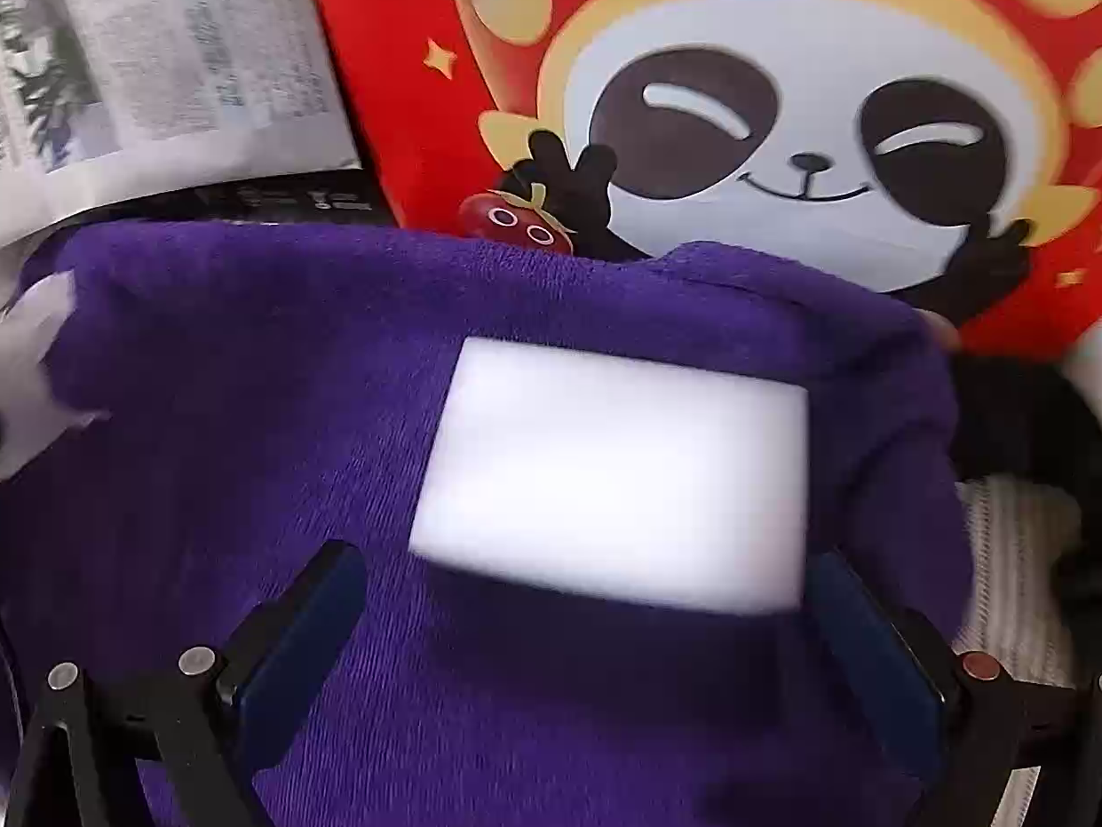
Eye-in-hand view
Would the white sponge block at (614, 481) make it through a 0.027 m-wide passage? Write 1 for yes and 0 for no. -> 0
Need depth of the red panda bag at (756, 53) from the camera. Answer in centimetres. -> around 8.4 cm
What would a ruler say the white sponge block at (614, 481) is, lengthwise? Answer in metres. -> around 0.080 m
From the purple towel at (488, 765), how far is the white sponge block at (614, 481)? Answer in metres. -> around 0.077 m
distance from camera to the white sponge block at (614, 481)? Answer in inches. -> around 4.3 in
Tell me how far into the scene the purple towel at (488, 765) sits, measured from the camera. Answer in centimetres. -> around 10.7 cm
